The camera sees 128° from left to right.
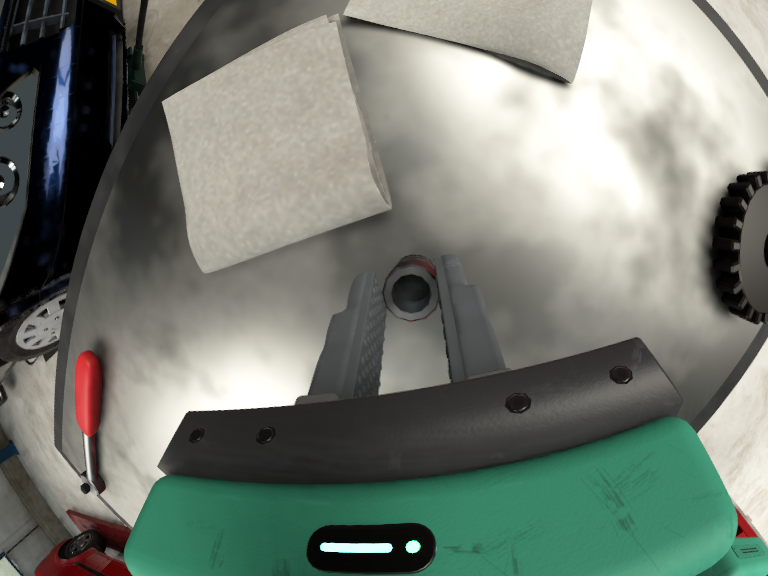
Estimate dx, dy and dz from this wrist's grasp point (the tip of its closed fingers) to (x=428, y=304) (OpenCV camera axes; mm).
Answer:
(8, 9, -2)

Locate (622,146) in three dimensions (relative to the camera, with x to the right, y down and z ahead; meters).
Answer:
(0.138, -0.082, 0.153)

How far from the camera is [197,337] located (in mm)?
217

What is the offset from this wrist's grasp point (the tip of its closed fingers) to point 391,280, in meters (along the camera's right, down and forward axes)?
(-0.008, -0.001, -0.002)

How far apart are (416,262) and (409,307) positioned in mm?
22

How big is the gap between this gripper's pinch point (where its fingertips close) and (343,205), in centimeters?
5.1

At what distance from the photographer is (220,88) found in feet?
0.565

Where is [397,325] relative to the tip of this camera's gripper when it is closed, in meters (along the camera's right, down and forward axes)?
(-0.004, 0.023, 0.042)

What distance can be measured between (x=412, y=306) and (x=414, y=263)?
0.92 inches

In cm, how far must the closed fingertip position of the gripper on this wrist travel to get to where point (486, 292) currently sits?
5.5

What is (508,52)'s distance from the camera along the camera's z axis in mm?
147

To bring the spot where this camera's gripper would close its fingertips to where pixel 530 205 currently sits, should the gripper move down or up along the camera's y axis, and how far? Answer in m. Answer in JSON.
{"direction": "up", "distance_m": 0.042}

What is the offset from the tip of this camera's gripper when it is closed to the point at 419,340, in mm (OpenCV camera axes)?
(9, 32, 42)

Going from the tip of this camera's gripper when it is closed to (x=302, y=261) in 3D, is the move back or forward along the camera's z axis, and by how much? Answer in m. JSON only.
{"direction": "forward", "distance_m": 0.042}

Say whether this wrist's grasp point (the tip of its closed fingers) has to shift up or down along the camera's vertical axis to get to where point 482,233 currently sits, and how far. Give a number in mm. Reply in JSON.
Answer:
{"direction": "up", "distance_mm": 27}

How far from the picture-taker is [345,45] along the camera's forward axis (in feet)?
0.535

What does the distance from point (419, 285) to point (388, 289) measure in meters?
0.026

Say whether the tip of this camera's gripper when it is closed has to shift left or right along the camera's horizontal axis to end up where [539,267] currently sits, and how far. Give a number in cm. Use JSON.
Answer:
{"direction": "right", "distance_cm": 7.4}

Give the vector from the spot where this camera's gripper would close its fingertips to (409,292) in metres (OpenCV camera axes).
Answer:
(0.002, 0.004, 0.020)

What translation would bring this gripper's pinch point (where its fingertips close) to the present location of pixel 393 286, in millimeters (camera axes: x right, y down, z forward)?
(-7, 1, 4)
